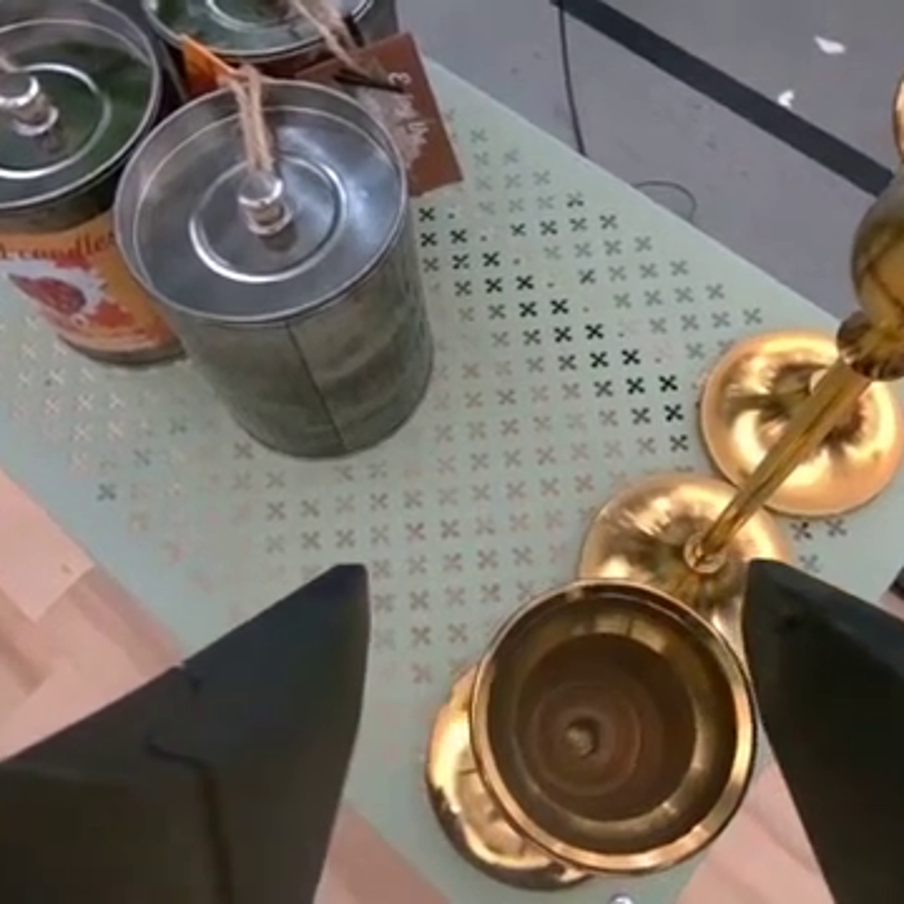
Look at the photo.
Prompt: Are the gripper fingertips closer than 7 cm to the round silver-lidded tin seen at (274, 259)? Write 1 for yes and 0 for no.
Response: 0

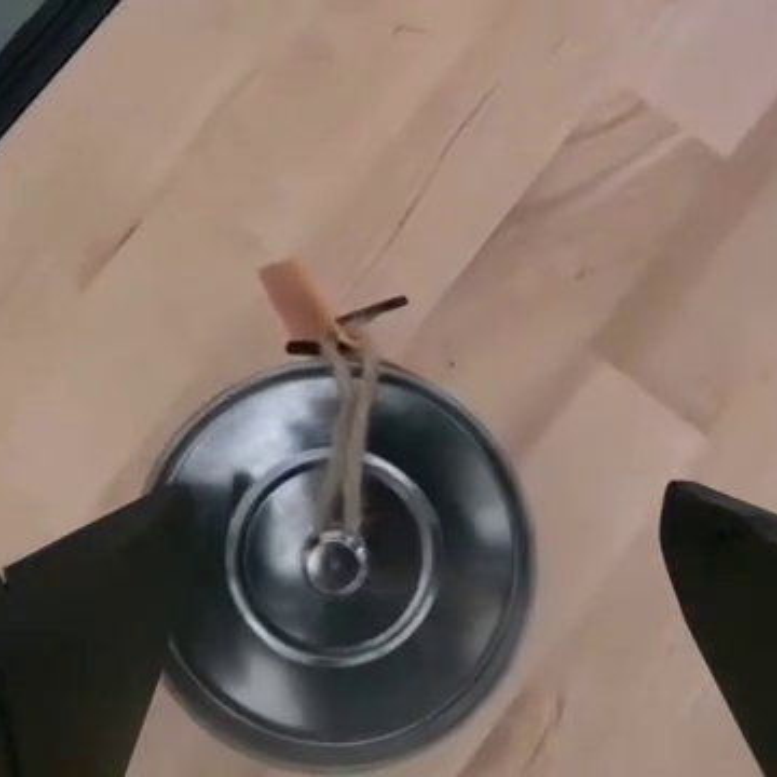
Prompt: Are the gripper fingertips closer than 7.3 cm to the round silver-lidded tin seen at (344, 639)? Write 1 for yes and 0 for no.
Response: 0

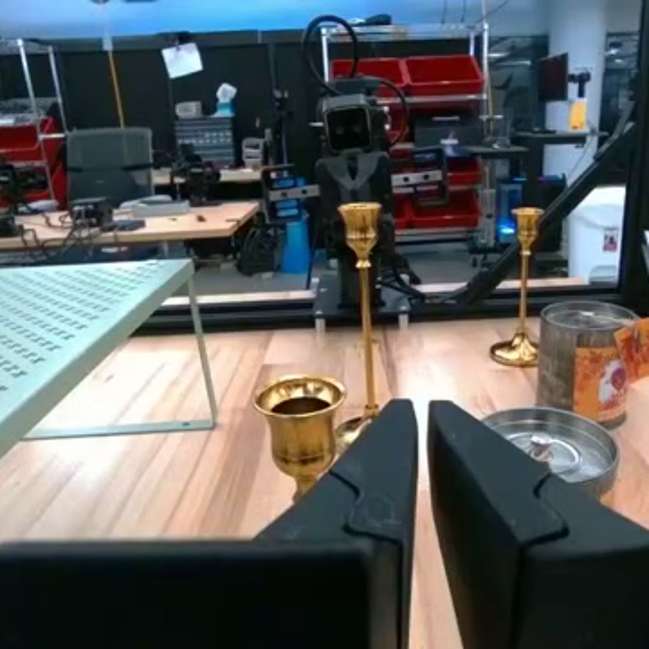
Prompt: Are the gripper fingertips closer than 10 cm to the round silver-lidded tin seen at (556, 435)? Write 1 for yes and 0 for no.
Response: 0

